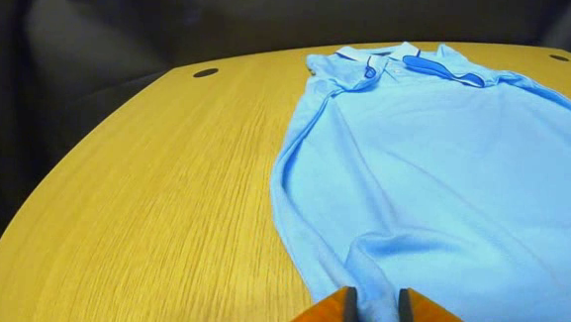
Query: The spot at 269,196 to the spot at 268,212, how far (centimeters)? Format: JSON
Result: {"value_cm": 1.6}
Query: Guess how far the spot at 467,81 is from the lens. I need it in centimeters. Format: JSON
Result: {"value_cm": 36.1}
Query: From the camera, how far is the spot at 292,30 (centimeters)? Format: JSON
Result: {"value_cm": 66.6}
